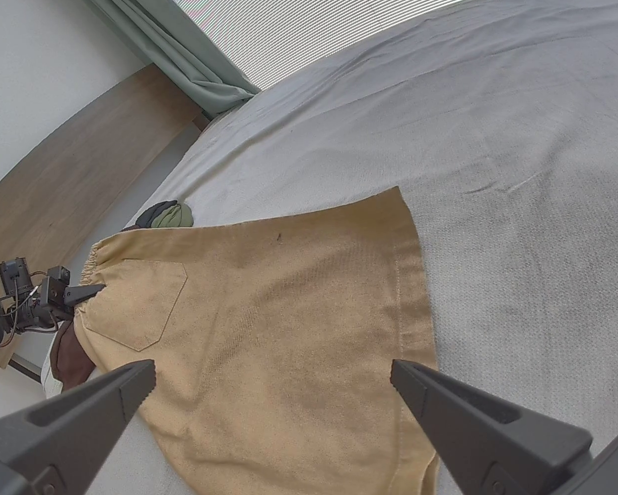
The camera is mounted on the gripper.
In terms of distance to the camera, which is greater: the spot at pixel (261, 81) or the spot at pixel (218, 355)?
spot at pixel (261, 81)

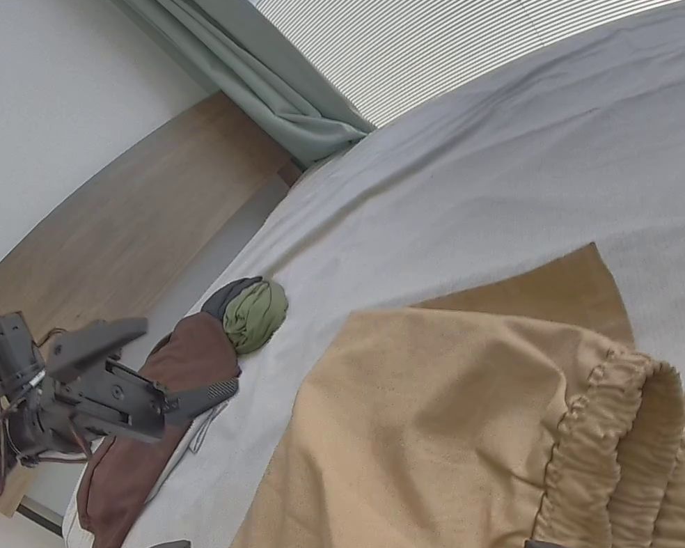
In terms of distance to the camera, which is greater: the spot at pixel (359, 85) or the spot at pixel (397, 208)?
spot at pixel (359, 85)

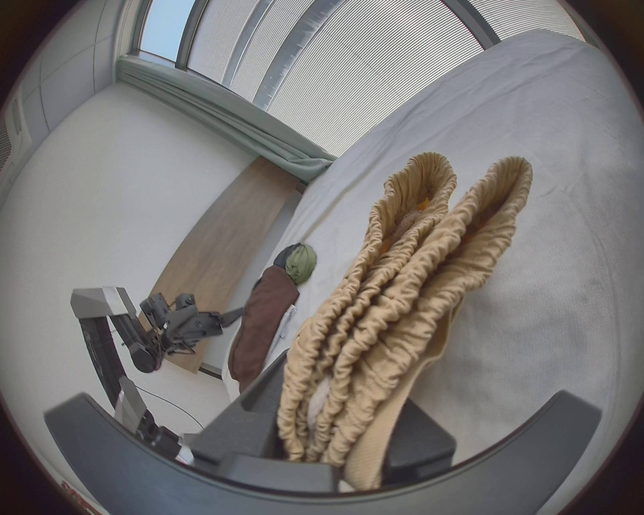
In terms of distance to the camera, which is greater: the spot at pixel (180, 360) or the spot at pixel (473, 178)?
spot at pixel (180, 360)

